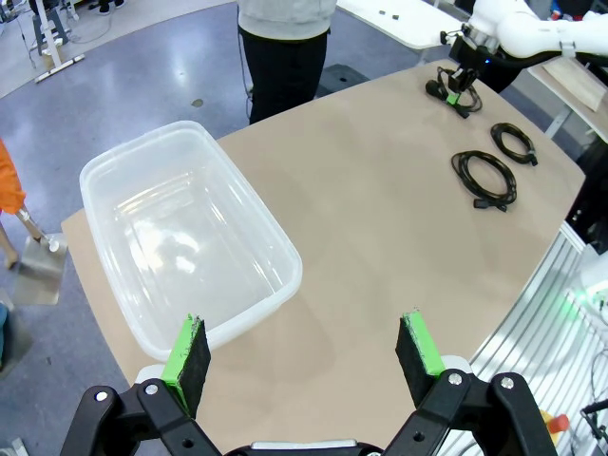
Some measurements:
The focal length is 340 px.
### Tell me which of the surface at (x=40, y=235) and the surface at (x=433, y=93) is more distant from the lens.
The surface at (x=40, y=235).

### Quick one: depth of the surface at (x=547, y=275)?
0.747 m.

### I need the actual distance from the surface at (x=141, y=416) to the surface at (x=244, y=254), not the on-screen one.
Close to 0.439 m.

### Depth reading at the surface at (x=244, y=254)?
About 0.523 m.

### Can you tell how far the surface at (x=141, y=416) is from the camera?
Approximately 0.086 m.

### What's the camera's distance to the surface at (x=246, y=148)?
Maybe 0.644 m.

### What's the camera depth reading for the surface at (x=254, y=39)?
About 0.831 m from the camera.

### I want to know how far the surface at (x=433, y=93) is from the surface at (x=254, y=39).
It's about 0.506 m.

